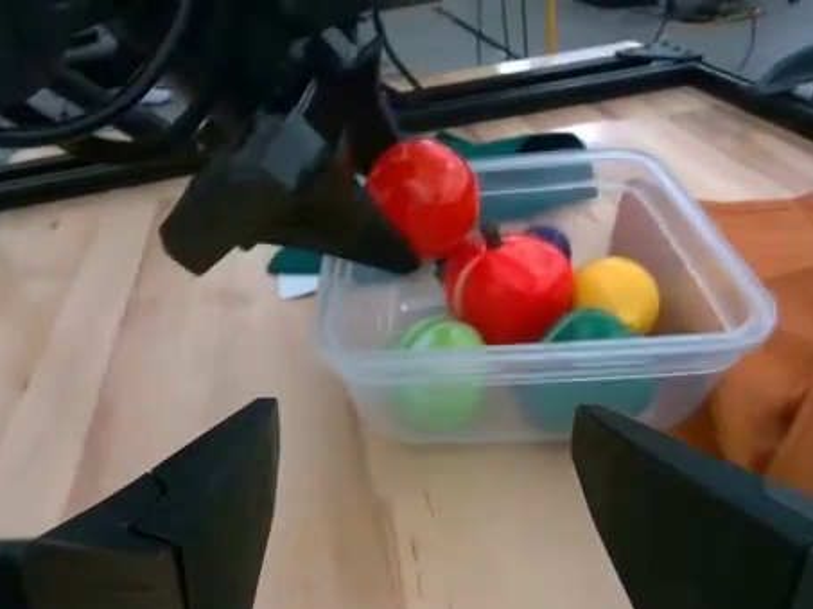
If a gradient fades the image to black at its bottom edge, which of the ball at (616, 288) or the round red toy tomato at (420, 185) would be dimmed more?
The ball.
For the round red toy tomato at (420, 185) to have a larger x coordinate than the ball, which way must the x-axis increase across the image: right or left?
Left.
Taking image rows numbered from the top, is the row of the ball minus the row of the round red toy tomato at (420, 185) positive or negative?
Positive.
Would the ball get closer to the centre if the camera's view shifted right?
Yes.
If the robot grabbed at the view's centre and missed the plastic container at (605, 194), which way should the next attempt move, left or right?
Right.
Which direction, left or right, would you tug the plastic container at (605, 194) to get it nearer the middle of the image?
Left.
